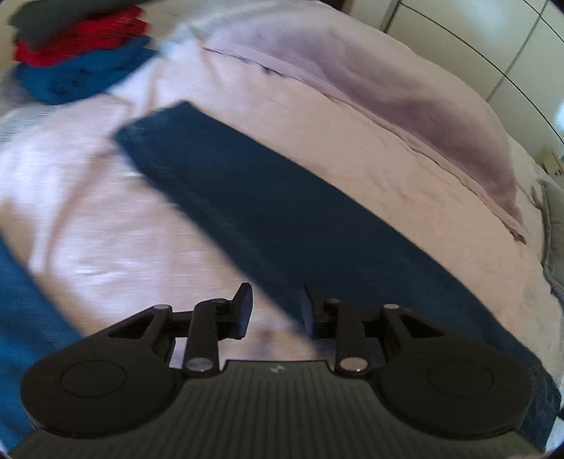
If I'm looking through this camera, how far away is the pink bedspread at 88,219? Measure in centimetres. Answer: 20.7 centimetres
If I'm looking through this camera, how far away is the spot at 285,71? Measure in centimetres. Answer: 40.8 centimetres
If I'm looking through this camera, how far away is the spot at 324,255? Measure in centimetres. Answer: 25.1 centimetres
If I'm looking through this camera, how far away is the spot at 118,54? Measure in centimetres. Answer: 30.7 centimetres
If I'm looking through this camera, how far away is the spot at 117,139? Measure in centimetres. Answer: 27.0 centimetres
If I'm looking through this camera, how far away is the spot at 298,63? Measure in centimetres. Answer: 40.5 centimetres
